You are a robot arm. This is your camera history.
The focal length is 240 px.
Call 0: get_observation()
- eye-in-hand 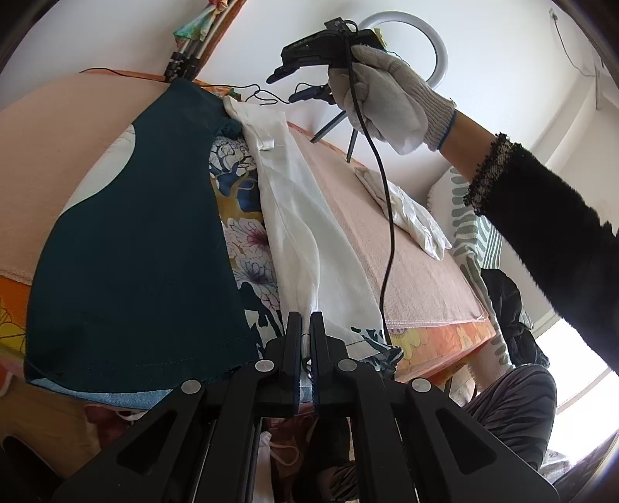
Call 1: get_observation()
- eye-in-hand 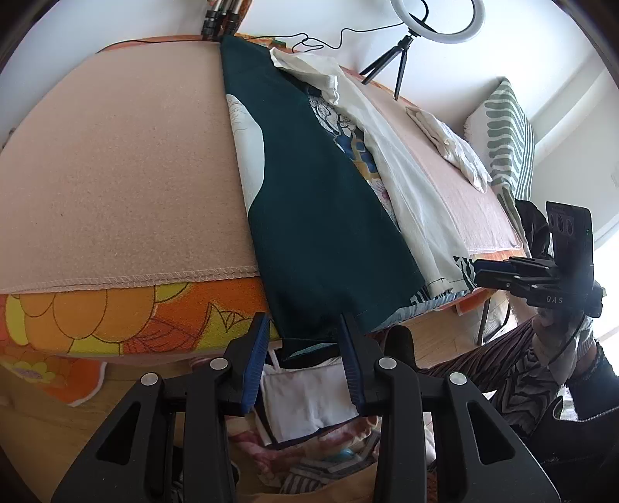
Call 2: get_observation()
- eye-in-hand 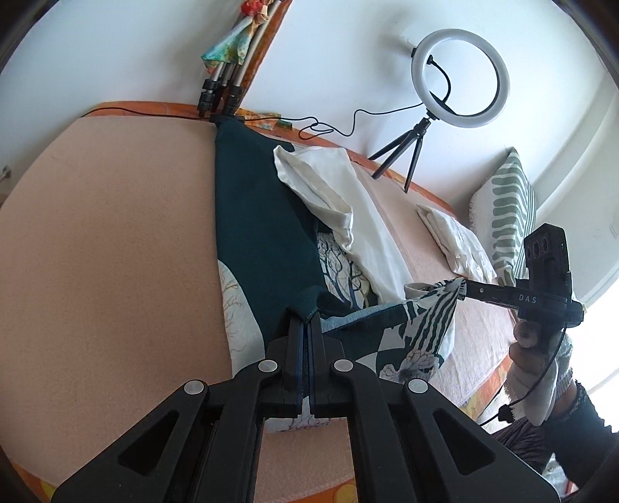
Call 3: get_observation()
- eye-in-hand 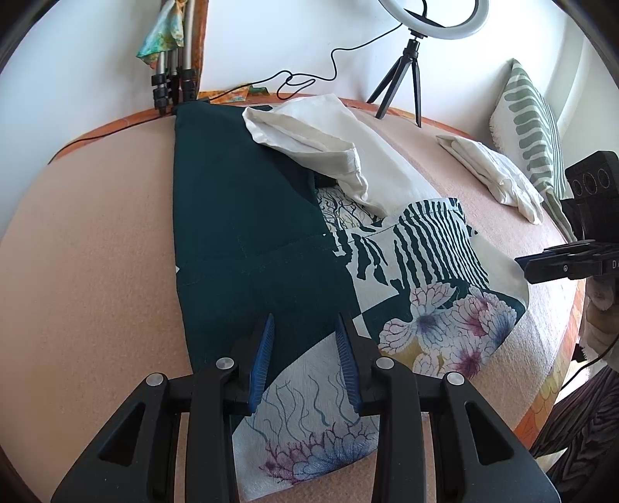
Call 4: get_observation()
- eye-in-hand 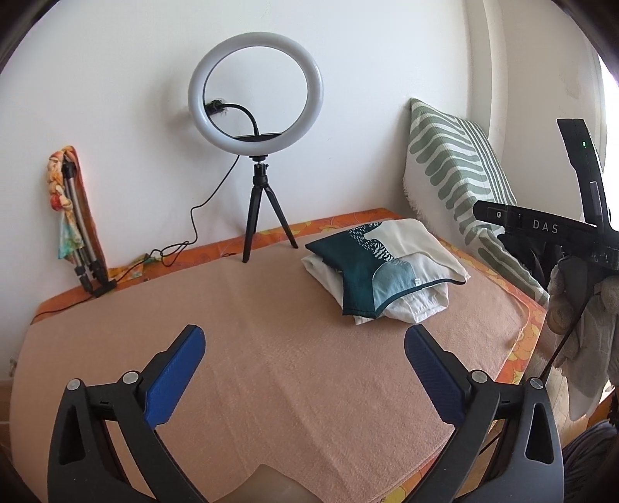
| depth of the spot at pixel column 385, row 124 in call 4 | 64.5cm |
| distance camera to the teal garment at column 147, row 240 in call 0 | 11.6cm |
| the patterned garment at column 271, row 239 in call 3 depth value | 15.5cm |
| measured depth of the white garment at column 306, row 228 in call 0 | 19.5cm |
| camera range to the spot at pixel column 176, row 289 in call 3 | 13.0cm |
